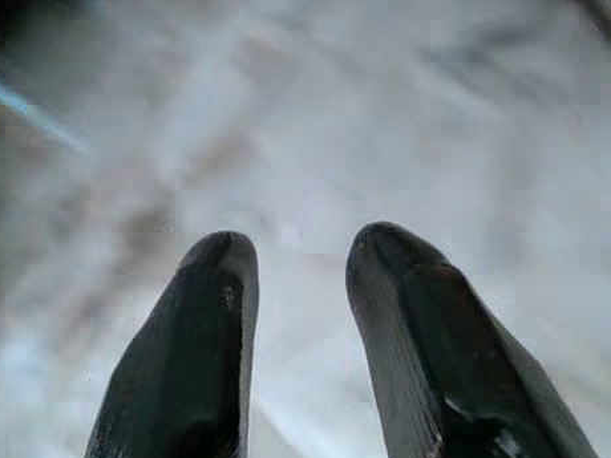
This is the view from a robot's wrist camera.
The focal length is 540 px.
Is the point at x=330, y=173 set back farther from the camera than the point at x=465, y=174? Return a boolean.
true
